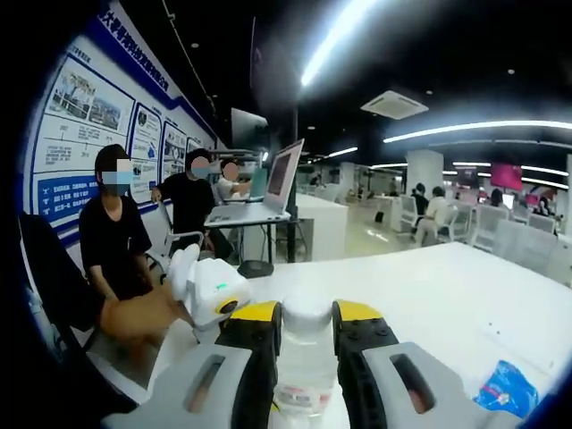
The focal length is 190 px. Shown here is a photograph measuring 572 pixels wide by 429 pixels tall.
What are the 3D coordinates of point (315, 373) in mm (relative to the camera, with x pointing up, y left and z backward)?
(-216, -17, -197)

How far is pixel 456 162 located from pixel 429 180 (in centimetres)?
99.1

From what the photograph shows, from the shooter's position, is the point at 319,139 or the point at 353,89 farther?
the point at 319,139

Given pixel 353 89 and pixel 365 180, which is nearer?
pixel 353 89

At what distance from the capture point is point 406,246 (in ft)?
9.40

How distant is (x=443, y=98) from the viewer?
201.4 centimetres

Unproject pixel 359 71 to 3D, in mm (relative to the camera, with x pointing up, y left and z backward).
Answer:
(2119, -822, -2063)

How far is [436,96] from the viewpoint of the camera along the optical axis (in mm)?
2059

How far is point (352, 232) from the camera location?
3.72 m

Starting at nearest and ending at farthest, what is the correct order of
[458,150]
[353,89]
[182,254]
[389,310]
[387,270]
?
[182,254]
[389,310]
[387,270]
[353,89]
[458,150]

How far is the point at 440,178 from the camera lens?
4.11m

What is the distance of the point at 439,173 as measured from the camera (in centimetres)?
411.0

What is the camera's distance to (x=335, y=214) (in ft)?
6.51

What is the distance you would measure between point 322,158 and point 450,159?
3.69 meters

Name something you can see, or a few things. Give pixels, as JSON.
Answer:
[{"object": "blue packet", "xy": [505, 391]}]

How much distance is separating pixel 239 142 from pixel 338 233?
1353 millimetres

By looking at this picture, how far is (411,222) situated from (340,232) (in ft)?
5.74

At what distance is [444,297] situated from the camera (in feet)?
1.12
